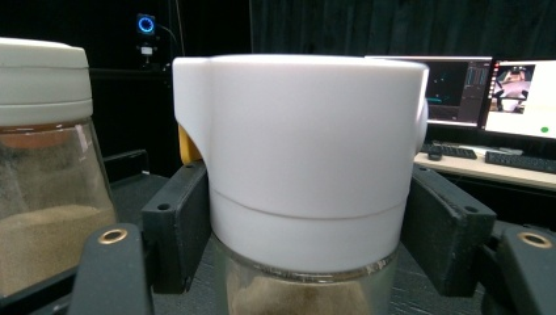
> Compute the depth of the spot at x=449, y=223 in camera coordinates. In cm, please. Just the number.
6.9
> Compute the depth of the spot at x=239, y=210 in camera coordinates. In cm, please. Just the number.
7.1
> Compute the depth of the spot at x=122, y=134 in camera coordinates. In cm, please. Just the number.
114.7
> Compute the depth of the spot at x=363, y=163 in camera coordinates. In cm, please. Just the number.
6.3
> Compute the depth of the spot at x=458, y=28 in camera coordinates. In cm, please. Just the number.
151.0
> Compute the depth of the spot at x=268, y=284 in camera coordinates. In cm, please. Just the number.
7.3
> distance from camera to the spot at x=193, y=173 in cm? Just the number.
8.3
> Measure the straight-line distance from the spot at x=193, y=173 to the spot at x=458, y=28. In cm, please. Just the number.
187.0
